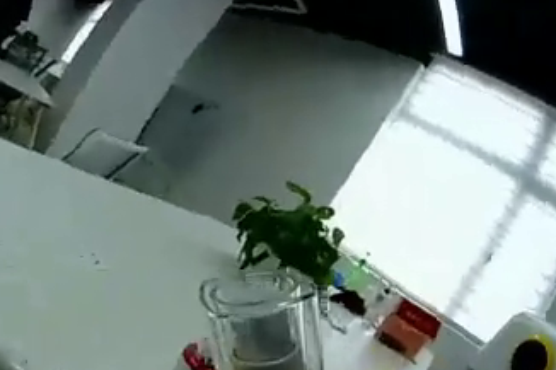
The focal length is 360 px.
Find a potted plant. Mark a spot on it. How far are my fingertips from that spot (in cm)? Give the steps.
Where the fingertips would meet: pixel (274, 366), depth ≈ 12.4 cm
Potted plant: pixel (297, 237), depth ≈ 107.3 cm
Forward = object depth - fingertip depth = 107.3 - 12.4 = 94.9 cm
Right of the fingertips ≈ 5.1 cm
Down from the fingertips ≈ -1.9 cm
Straight-line distance = √(forward² + right² + down²) = √(94.9² + 5.1² + (-1.9)²) = 95.1 cm
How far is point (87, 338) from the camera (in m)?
0.428
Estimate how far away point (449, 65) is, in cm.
258.5
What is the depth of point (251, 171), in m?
3.098
